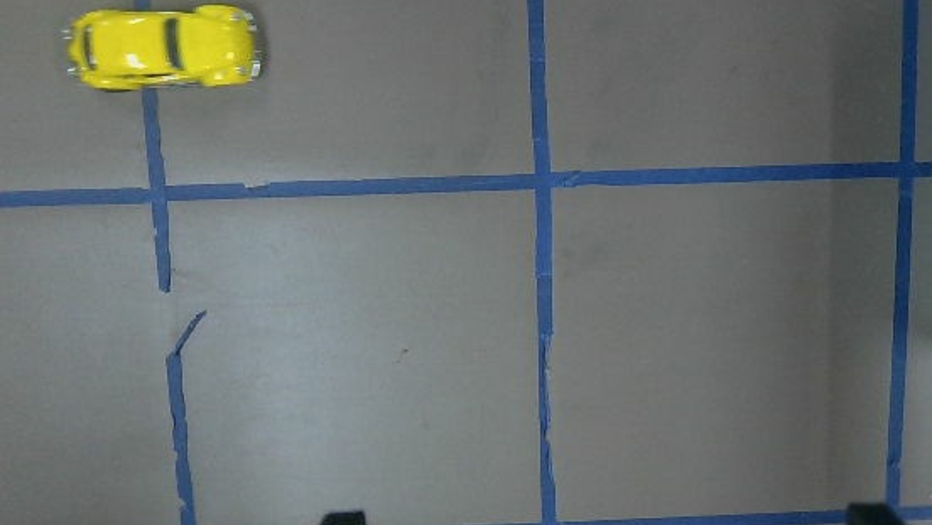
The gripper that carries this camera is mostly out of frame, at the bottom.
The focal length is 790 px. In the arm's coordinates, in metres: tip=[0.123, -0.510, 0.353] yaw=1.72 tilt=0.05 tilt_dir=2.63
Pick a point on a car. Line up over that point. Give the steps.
Car: at (122, 51)
Going straight down, the gripper lands at: (548, 288)
Gap right in the picture ~ -0.252 m
Gap up in the picture ~ 0.153 m
Picture right, in the arm's axes = (cos(yaw), sin(yaw)) = (cos(1.72), sin(1.72)) = (-0.149, 0.989)
Picture up, in the arm's axes = (-sin(yaw), cos(yaw)) = (-0.989, -0.149)
Move = gap right * picture right + gap up * picture up = -0.252 * (-0.149, 0.989) + 0.153 * (-0.989, -0.149) = (-0.114, -0.272) m
Target = tip + move = (0.123, -0.510) + (-0.114, -0.272) = (0.009, -0.782) m
Distance to move = sqrt((-0.114)**2 + (-0.272)**2) = 0.295 m
Lined up before the move (within 0.02 m)? 0.295 >= 0.02, so no
